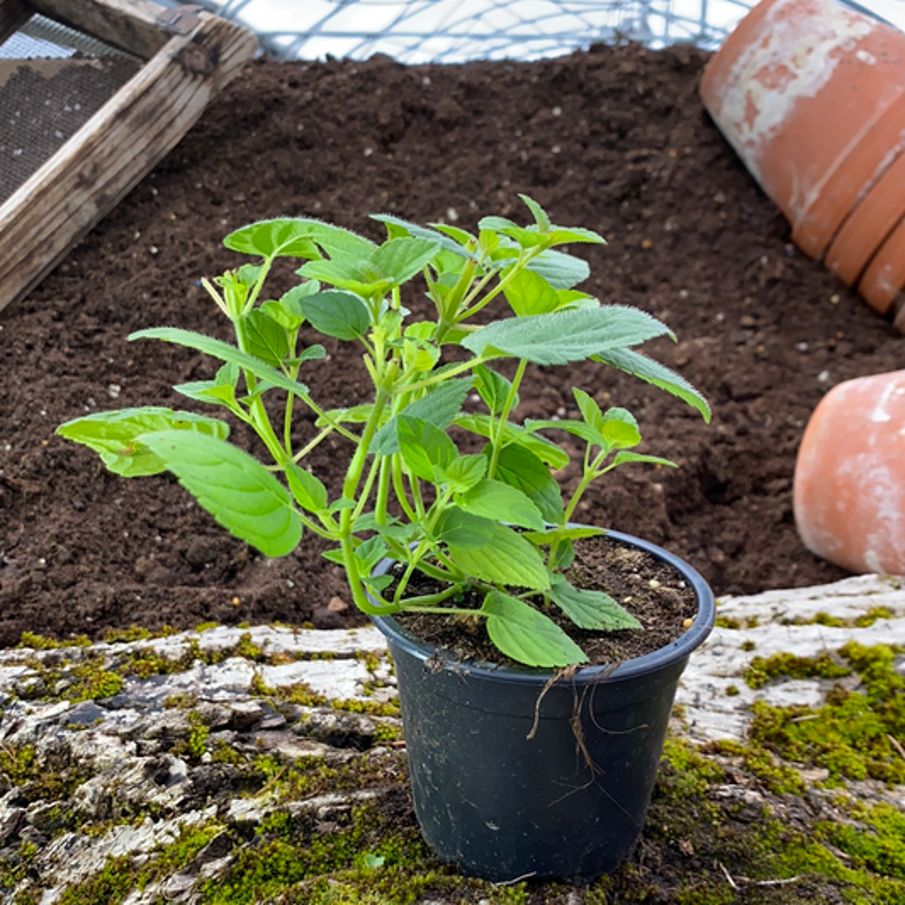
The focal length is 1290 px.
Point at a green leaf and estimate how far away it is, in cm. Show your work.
Location: (566, 335)
Endpoints: (462, 343), (664, 325)
Apparent size = √((664 - 462)² + (343 - 325)²) = 203 px
True size ≈ 6.8 cm
Depth = focal length × true size / apparent size = 1290 × 6.8 / 203 = 43.2 cm
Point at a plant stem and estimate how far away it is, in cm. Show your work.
Location: (505, 418)
Endpoints: (488, 476), (523, 359)
Apparent size = √((523 - 488)² + (476 - 359)²) = 122 px
True size ≈ 4.7 cm
Depth = focal length × true size / apparent size = 1290 × 4.7 / 122 = 49.7 cm
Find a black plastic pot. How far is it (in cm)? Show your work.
Location: (547, 770)
Endpoints: (415, 803), (710, 627)
Apparent size = √((710 - 415)² + (803 - 627)²) = 344 px
True size ≈ 13.6 cm
Depth = focal length × true size / apparent size = 1290 × 13.6 / 344 = 51.0 cm
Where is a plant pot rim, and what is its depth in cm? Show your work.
Location: (581, 673)
Endpoints: (394, 642), (713, 618)
Apparent size = √((713 - 394)² + (642 - 618)²) = 320 px
True size ≈ 12.2 cm
Depth = focal length × true size / apparent size = 1290 × 12.2 / 320 = 49.2 cm
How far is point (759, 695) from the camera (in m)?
0.69
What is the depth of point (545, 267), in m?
0.48
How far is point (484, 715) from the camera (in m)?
0.50
